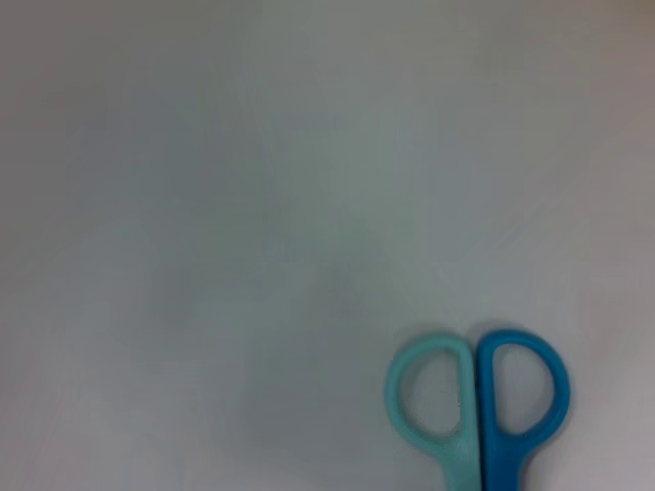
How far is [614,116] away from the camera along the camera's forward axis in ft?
0.62

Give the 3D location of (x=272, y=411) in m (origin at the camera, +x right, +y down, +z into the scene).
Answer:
(-0.019, 0.051, 0.191)

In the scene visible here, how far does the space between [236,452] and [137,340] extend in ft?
0.15

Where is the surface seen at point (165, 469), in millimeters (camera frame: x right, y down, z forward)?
(-52, 68, 191)

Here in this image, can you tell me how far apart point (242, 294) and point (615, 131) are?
123 mm

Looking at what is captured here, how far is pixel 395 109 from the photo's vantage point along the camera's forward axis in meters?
0.19

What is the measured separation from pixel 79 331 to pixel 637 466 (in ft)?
0.57

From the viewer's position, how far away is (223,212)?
19.3 centimetres

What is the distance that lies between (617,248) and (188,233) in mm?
130

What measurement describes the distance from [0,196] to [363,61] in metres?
0.12

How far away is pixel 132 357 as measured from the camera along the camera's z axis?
0.19m

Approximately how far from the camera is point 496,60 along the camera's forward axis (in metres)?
0.19

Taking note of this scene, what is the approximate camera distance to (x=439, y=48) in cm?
19.0

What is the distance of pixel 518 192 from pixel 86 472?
0.516ft

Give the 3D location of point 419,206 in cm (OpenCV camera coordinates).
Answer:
(2.6, -1.2, 19.0)

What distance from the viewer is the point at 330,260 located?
0.19m

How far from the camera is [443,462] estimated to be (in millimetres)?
185

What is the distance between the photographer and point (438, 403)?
18.8cm
